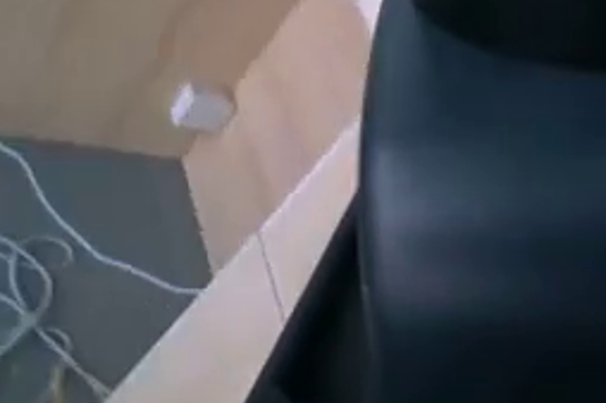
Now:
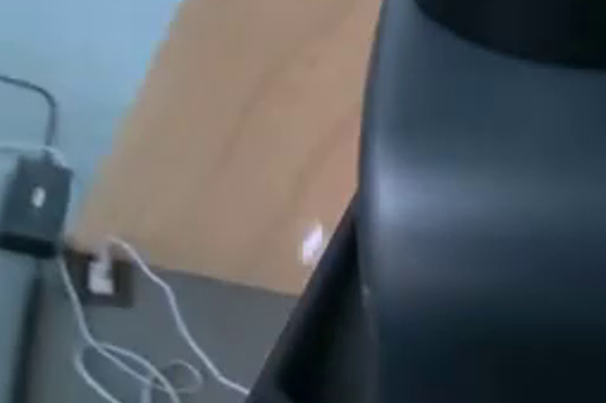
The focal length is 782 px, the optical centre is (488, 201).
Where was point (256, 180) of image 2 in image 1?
[111, 38]
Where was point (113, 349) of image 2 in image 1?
out of view
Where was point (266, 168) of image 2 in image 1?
[121, 24]
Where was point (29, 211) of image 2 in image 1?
out of view
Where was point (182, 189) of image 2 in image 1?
[25, 50]
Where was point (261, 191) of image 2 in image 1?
[118, 51]
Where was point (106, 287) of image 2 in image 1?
out of view
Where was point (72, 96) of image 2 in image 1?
out of view
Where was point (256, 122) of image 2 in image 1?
out of view
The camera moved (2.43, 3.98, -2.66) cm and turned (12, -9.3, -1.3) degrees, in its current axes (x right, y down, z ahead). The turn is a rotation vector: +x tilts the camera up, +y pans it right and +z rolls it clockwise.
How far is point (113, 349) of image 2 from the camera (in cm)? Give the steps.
In image 1: out of view, so can't triangulate
Estimated depth ≈ 135.0 cm
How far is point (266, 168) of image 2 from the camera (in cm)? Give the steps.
In image 1: (121, 24)
Lens distortion: small
Without the rotation = (121, 24) rotated by (-12, 9.3, 1.3) degrees = (275, 190)
Disparity in y = 190 - 168 = 22 px
Pixels from centre = 190 - 201 = -11 px
Depth = (focal length * move down - pixels from centre * move ahead) / disparity = (782 * 3.98 - (-11) * (-2.66)) / 22 = (3112.36 - 29.26) / 22 = 3083.1 / 22 = 140.1 cm
